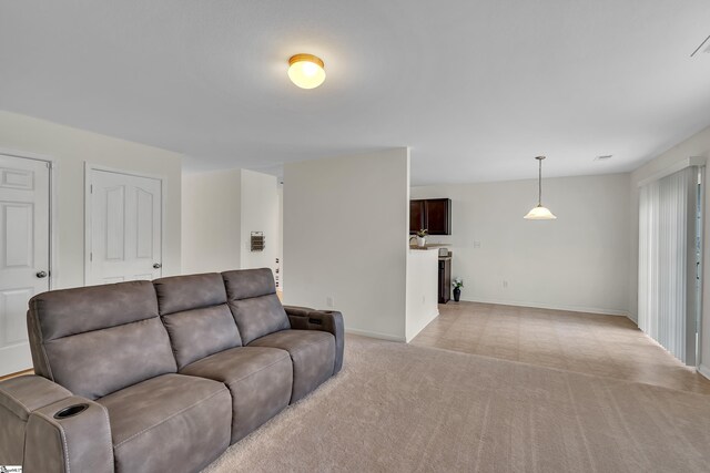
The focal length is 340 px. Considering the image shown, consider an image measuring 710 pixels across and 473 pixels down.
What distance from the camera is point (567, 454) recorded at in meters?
1.99

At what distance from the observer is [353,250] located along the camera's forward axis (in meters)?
4.49

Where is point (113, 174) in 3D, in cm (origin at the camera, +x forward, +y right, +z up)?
(387, -279, 72)

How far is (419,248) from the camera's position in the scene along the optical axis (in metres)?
4.95

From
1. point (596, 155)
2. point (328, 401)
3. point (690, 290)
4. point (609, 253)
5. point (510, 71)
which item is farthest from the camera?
point (609, 253)

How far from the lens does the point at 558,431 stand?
7.30 ft

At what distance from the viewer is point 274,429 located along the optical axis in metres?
2.22

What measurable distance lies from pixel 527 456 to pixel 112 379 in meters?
2.42

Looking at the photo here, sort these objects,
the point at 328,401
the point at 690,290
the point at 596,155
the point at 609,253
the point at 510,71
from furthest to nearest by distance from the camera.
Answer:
the point at 609,253 > the point at 596,155 > the point at 690,290 > the point at 328,401 > the point at 510,71

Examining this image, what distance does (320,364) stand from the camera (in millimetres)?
2756

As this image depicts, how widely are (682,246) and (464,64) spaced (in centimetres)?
335

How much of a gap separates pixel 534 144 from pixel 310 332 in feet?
10.9

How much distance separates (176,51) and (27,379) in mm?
1929

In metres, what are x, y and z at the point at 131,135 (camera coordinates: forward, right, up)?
(3.77, -2.51, 1.13)

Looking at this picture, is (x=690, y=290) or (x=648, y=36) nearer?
(x=648, y=36)

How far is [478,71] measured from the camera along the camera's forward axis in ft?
7.28

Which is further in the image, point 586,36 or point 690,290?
point 690,290

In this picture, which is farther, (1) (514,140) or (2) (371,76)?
(1) (514,140)

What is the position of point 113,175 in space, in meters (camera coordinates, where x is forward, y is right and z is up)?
(3.87, -2.79, 0.71)

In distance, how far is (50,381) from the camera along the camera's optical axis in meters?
1.65

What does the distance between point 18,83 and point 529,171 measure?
6.17 m

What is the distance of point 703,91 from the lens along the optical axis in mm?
2469

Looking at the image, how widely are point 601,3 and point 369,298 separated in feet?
11.6
